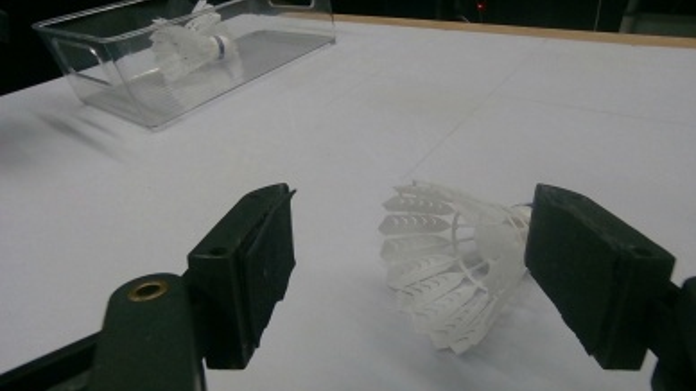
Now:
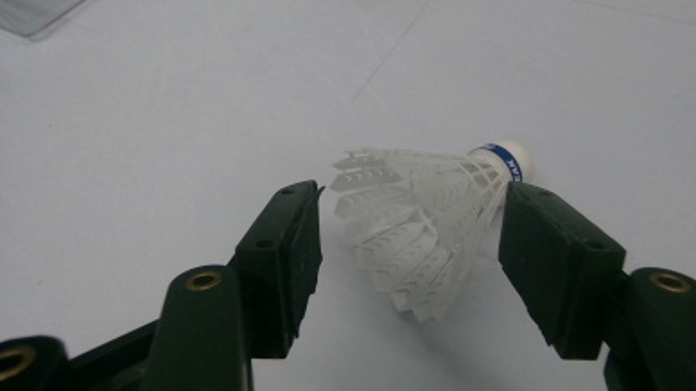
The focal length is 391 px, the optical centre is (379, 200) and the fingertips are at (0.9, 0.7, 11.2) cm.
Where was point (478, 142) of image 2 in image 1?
[518, 201]
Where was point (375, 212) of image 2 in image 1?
[418, 259]
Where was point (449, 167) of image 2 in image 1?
[497, 216]
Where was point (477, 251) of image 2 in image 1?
[516, 302]
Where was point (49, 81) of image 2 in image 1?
[156, 157]
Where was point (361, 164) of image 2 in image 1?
[408, 206]
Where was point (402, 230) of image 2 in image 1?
[442, 277]
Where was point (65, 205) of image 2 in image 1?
[145, 244]
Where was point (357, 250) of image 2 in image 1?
[398, 293]
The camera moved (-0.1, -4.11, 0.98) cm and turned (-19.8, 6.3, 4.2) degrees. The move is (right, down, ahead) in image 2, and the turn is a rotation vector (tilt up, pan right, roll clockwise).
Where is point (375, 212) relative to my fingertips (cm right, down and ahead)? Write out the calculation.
Same point in image 1: (418, 259)
Lens distortion: small
Without the rotation = (418, 259) rotated by (19.8, -6.3, -4.2) degrees = (374, 121)
Disparity in y = 121 - 212 = -91 px
Pixels from centre = 121 - 200 = -79 px
Depth = (focal length * move down - pixels from centre * move ahead) / disparity = (391 * (-4.11) - (-79) * 0.98) / (-91) = (-1607.01 - (-77.42)) / (-91) = -1529.59 / (-91) = 16.8 cm
Right of the camera = (x - centre x) * depth / focal length = (375 - 379) * 16.8 / 391 = -0.2 cm
Down from the camera = (y - centre y) * depth / focal length = (212 - 200) * 16.8 / 391 = 0.5 cm
From the fingertips = (right, down, depth) - fingertips = (-0.2, 0.5, 16.8) - (0.9, 0.7, 11.2) = (-1.1, -0.2, 5.6) cm
Between the fingers? no
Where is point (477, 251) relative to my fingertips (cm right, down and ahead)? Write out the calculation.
Same point in image 1: (516, 302)
Lens distortion: small
Without the rotation = (516, 302) rotated by (19.8, -6.3, -4.2) degrees = (468, 155)
Disparity in y = 155 - 251 = -96 px
Pixels from centre = 155 - 200 = -45 px
Depth = (focal length * move down - pixels from centre * move ahead) / disparity = (391 * (-4.11) - (-45) * 0.98) / (-96) = (-1607.01 - (-44.1)) / (-96) = -1562.91 / (-96) = 16.3 cm
Right of the camera = (x - centre x) * depth / focal length = (477 - 379) * 16.3 / 391 = 4.1 cm
Down from the camera = (y - centre y) * depth / focal length = (251 - 200) * 16.3 / 391 = 2.1 cm
From the fingertips = (right, down, depth) - fingertips = (4.1, 2.1, 16.3) - (0.9, 0.7, 11.2) = (3.2, 1.4, 5.1) cm
Between the fingers? no
